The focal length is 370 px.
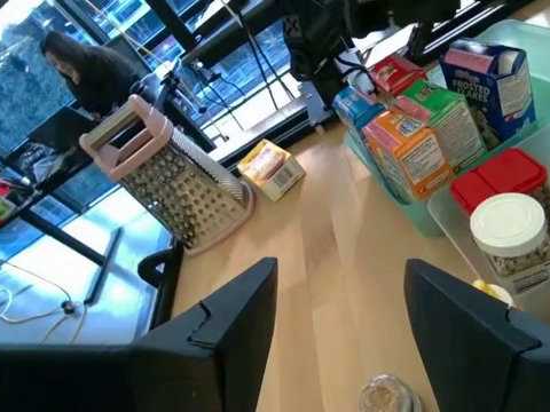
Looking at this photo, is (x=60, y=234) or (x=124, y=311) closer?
(x=124, y=311)

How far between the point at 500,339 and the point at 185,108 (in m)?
2.337

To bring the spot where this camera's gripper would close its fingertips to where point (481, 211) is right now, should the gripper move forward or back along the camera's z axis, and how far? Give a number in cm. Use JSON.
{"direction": "forward", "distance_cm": 13.7}

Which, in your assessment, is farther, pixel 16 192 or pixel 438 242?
pixel 16 192

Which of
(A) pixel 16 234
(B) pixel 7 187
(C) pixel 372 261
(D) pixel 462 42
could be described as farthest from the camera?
(A) pixel 16 234

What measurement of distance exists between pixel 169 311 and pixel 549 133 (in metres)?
0.536

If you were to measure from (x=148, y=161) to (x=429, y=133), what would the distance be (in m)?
0.397

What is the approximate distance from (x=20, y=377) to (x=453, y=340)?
7.3 centimetres

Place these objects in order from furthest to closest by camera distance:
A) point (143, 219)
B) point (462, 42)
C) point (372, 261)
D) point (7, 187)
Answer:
point (143, 219)
point (7, 187)
point (372, 261)
point (462, 42)

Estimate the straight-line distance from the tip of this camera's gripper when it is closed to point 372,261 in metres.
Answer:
0.322

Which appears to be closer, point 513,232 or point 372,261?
point 513,232

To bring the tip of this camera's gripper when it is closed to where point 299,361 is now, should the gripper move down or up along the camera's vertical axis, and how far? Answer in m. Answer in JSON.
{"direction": "down", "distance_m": 0.143}

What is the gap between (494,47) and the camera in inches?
12.38

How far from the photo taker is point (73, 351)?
3.7 cm

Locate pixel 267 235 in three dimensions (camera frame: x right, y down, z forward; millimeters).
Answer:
(-10, 44, 563)

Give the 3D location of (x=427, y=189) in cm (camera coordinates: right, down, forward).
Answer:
(14.4, -1.6, 33.9)

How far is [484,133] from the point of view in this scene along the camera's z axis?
37.5 cm

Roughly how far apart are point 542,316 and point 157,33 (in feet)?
11.530

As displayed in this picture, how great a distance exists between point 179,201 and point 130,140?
11.5 centimetres

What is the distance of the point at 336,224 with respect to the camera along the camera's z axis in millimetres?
488

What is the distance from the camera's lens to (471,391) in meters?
0.067

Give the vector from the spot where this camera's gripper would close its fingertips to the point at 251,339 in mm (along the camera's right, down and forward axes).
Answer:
(-24, 7, -31)

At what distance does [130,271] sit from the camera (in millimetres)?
2792

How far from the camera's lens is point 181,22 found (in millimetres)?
1052

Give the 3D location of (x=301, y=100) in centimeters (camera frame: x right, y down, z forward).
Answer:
(5.6, -21.6, 75.5)

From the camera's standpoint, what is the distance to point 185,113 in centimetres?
222.5

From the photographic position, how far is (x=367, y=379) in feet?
1.085
